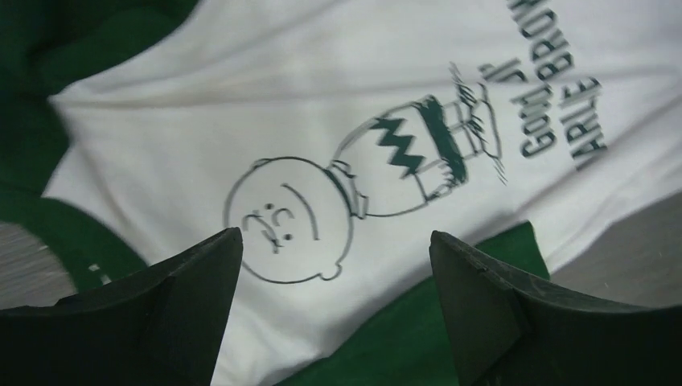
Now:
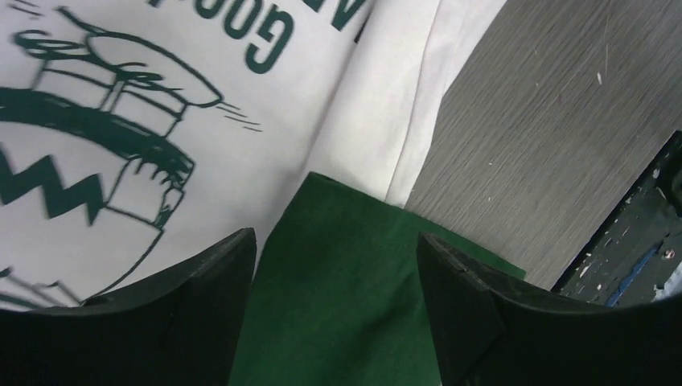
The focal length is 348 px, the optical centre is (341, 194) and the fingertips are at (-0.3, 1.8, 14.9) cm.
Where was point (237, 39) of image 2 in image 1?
[525, 134]
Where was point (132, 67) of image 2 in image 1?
[476, 119]
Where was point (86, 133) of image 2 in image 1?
[434, 136]
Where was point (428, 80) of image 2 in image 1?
[605, 211]
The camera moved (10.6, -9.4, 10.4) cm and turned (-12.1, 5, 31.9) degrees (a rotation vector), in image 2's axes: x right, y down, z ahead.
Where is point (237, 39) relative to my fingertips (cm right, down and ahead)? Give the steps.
Match in image 1: (525, 134)
Lens distortion: small
Corrected for the turn = (525, 134) rotated by (12.1, -5, -31.9) degrees = (421, -26)
Disparity in x = 421 - 237 = 184 px
Pixels from centre = 421 - 341 = 80 px
Depth = (focal length × move right - pixels from centre × move ahead) / disparity = (348 × 10.6 - 80 × 10.4) / 184 = (3688.8 - 832) / 184 = 2856.8 / 184 = 15.5 cm
Right of the camera = (x - centre x) × depth / focal length = (237 - 341) × 15.5 / 348 = -4.6 cm
Down from the camera = (y - centre y) × depth / focal length = (39 - 194) × 15.5 / 348 = -6.9 cm
Offset = (right, down, depth) - fingertips = (-4.6, -6.9, 15.5) - (-0.3, 1.8, 14.9) = (-4.3, -8.7, 0.6) cm
Between the fingers? no
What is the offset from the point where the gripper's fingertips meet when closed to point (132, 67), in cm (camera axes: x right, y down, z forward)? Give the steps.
Match in image 1: (476, 119)
Lens distortion: small
Corrected for the turn = (476, 119) rotated by (12.1, -5, -31.9) degrees = (370, -14)
Disparity in x = 370 - 132 = 238 px
Pixels from centre = 370 - 341 = 29 px
Depth = (focal length × move right - pixels from centre × move ahead) / disparity = (348 × 10.6 - 29 × 10.4) / 238 = (3688.8 - 301.6) / 238 = 3387.2 / 238 = 14.2 cm
Right of the camera = (x - centre x) × depth / focal length = (132 - 341) × 14.2 / 348 = -8.5 cm
Down from the camera = (y - centre y) × depth / focal length = (67 - 194) × 14.2 / 348 = -5.2 cm
Offset = (right, down, depth) - fingertips = (-8.5, -5.2, 14.2) - (-0.3, 1.8, 14.9) = (-8.2, -7.0, -0.7) cm
Between the fingers? no
